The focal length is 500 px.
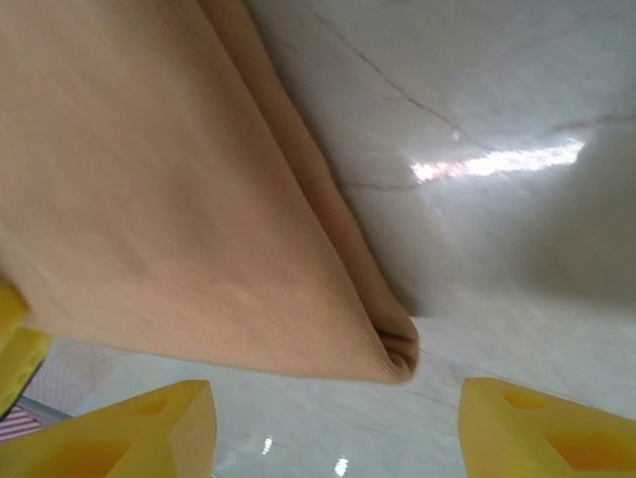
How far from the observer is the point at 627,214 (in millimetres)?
77

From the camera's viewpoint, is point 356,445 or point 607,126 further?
point 356,445

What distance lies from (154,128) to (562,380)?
0.104 meters

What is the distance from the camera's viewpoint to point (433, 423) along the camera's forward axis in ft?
0.507

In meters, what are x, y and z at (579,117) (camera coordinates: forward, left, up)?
(0.070, -0.038, 0.017)

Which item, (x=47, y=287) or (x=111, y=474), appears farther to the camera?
(x=47, y=287)

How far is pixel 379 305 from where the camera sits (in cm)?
11.5

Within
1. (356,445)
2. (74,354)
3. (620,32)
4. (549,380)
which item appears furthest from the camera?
(74,354)

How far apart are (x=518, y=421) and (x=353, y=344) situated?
49 mm

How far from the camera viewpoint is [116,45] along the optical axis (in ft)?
0.296

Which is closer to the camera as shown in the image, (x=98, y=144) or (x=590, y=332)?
(x=590, y=332)

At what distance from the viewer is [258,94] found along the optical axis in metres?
0.092

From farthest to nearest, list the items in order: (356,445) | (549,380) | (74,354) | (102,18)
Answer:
1. (74,354)
2. (356,445)
3. (549,380)
4. (102,18)

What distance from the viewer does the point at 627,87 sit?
0.064 meters

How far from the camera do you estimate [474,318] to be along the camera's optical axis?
0.111 m

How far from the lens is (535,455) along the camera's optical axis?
2.50 inches

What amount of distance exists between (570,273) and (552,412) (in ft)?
0.089

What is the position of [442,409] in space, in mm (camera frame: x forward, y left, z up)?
(146, -36, -49)

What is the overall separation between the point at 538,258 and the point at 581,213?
0.013 meters

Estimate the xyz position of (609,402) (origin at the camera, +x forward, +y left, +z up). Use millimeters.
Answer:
(109, -64, -36)

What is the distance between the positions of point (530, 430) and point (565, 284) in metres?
0.033

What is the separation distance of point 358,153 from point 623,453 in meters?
0.062

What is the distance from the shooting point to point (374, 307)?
11.5cm
